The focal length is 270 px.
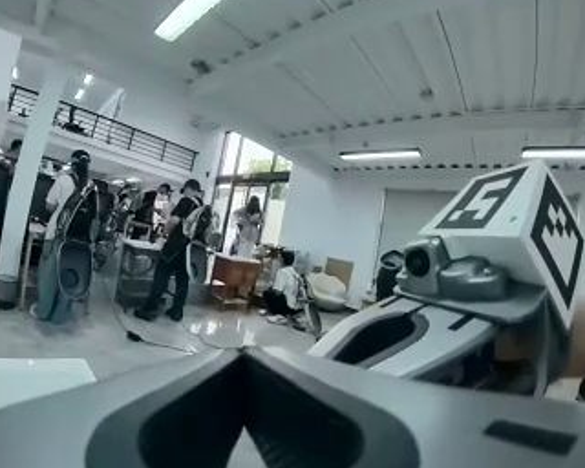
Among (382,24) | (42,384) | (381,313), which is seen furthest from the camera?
(382,24)

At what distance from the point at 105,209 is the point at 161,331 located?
178.1cm

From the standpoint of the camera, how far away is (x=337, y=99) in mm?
3195

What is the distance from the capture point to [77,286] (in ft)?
6.23

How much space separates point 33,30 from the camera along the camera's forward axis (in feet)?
4.98

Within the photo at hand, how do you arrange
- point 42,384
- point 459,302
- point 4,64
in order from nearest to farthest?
1. point 459,302
2. point 42,384
3. point 4,64

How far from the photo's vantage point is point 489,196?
6.12 inches

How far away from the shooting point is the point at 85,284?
1946 millimetres

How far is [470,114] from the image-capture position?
9.372 ft

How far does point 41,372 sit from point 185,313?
277.5cm

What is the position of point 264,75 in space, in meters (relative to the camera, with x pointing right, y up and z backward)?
(-0.273, 1.785, -2.827)

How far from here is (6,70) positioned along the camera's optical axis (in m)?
2.21

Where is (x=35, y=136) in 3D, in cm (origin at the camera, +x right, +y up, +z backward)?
(-239.4, 90.9, -182.7)

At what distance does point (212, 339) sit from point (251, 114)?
124.70 inches

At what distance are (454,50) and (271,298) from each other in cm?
348.4

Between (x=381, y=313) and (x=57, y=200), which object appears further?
(x=57, y=200)

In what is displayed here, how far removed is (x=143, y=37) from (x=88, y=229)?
6.687 ft

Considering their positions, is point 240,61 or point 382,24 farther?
point 240,61

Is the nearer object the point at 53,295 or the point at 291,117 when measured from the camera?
the point at 53,295

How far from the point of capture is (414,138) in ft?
11.20

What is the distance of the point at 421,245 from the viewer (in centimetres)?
17.0

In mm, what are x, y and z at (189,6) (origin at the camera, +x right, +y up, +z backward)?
(-655, 1577, -1457)

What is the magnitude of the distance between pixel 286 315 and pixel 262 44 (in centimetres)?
339.8
